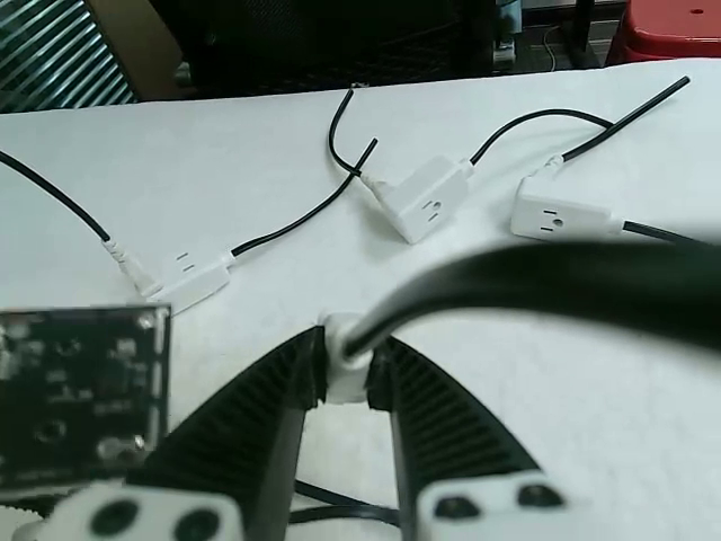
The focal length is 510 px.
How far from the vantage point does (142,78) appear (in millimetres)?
1023

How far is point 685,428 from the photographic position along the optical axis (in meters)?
0.213

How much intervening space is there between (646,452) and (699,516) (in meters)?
0.028

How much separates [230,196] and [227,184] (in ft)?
0.052

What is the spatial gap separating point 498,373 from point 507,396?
0.012 metres

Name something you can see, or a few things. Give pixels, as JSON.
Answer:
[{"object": "small white plug", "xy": [340, 363]}]

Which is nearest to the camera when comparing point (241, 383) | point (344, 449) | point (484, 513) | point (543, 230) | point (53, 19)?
point (484, 513)

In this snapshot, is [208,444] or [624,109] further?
[624,109]

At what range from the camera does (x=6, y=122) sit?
1.557 ft

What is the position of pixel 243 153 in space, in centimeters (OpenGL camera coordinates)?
(-9.7, 8.9, -38.6)

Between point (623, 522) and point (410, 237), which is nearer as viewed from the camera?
point (623, 522)

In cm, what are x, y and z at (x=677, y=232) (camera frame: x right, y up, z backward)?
(16.7, 2.1, -28.0)

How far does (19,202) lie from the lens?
0.384 meters

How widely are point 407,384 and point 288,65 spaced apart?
0.649 m

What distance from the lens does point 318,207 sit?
12.97 inches

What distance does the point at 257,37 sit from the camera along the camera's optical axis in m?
0.659

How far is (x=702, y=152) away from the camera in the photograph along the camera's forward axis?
318mm

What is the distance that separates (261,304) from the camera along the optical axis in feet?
0.939
